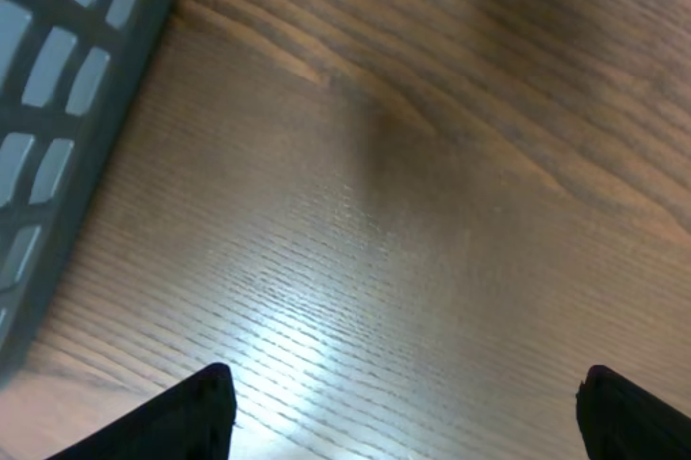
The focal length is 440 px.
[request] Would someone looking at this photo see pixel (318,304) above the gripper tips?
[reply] Yes.
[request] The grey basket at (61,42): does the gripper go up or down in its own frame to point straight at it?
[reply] Up.
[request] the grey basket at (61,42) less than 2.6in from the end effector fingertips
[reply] No.
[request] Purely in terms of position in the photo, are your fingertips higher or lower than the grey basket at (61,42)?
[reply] Lower.
